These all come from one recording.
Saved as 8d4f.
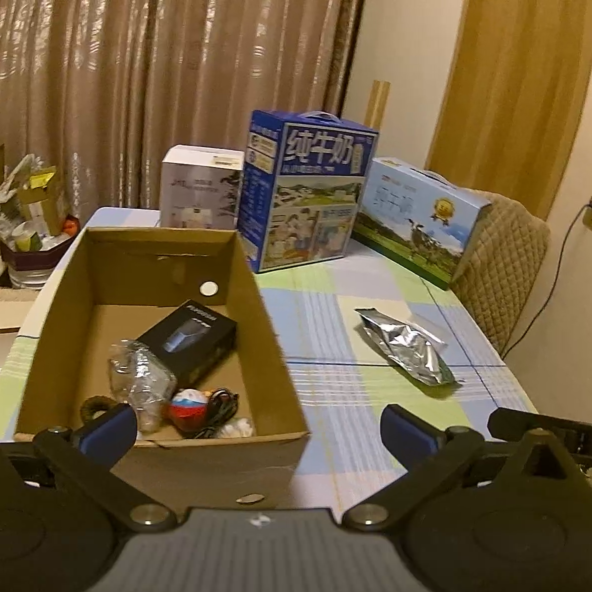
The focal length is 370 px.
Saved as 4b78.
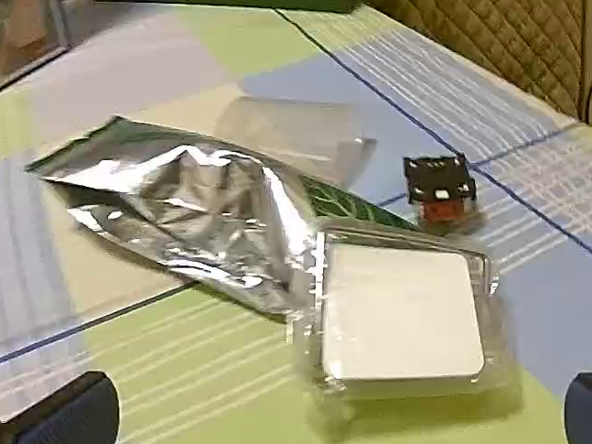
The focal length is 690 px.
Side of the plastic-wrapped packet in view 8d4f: left.
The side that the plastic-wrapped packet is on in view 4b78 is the right.
